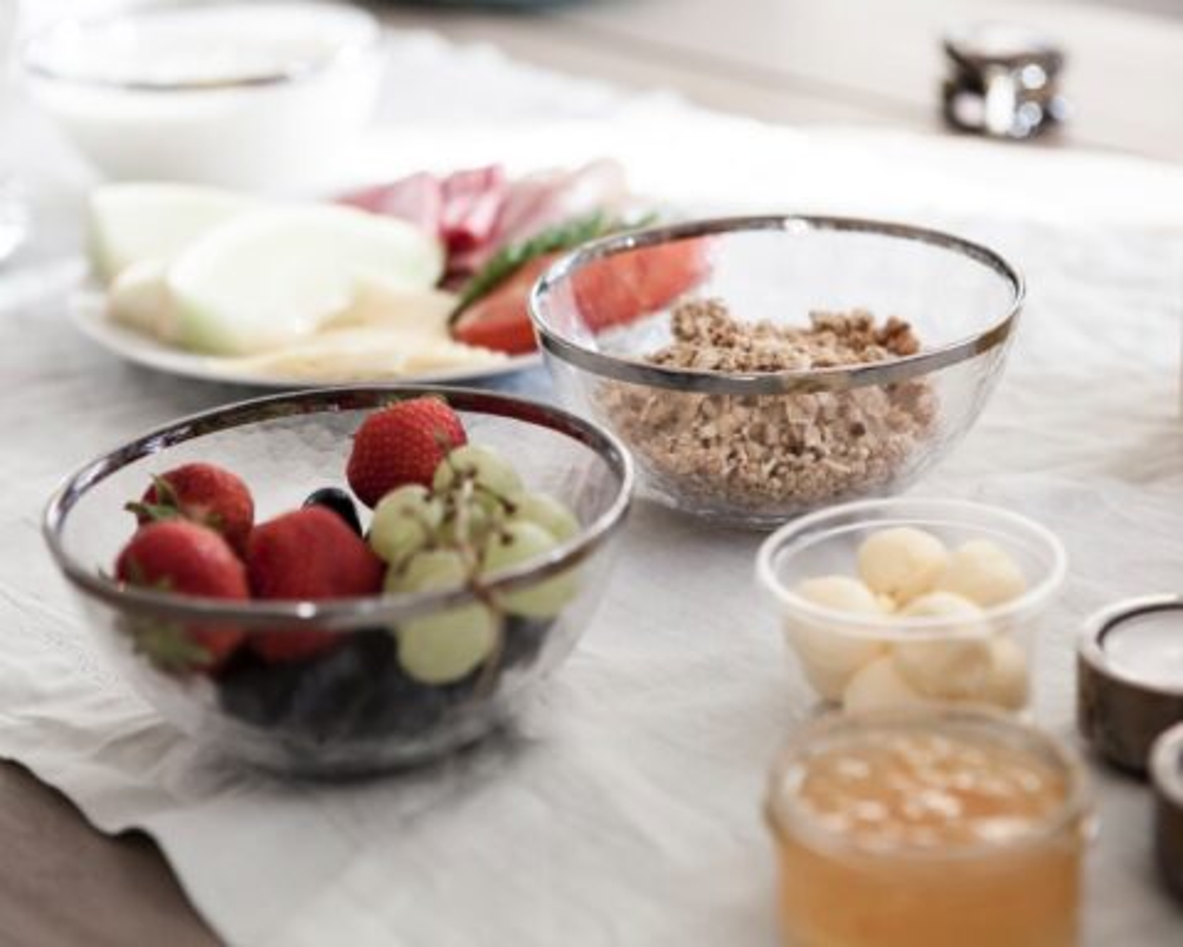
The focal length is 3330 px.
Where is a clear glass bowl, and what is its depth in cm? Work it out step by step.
Location: (365, 657)
Edge pixels: (85, 602), (607, 563)
Apparent size = sqrt((607 - 85)^2 + (602 - 563)^2) = 523 px
True size ≈ 14.1 cm
Distance from the camera = focal length * true size / apparent size = 3330 * 14.1 / 523 = 89.8 cm
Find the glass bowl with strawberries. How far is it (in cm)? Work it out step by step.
Location: (346, 565)
Edge pixels: (80, 595), (617, 531)
Apparent size = sqrt((617 - 80)^2 + (595 - 531)^2) = 541 px
True size ≈ 14.5 cm
Distance from the camera = focal length * true size / apparent size = 3330 * 14.5 / 541 = 89.3 cm
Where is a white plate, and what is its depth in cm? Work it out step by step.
Location: (242, 376)
Edge pixels: (75, 321), (533, 366)
Apparent size = sqrt((533 - 75)^2 + (366 - 321)^2) = 460 px
True size ≈ 16.6 cm
Distance from the camera = focal length * true size / apparent size = 3330 * 16.6 / 460 = 120.2 cm
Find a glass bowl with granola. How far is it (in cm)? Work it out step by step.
Location: (777, 356)
Edge pixels: (545, 356), (1004, 351)
Apparent size = sqrt((1004 - 545)^2 + (356 - 351)^2) = 459 px
True size ≈ 14.2 cm
Distance from the camera = focal length * true size / apparent size = 3330 * 14.2 / 459 = 103.0 cm
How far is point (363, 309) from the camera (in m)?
1.21
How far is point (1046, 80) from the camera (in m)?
1.39
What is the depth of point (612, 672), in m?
0.96
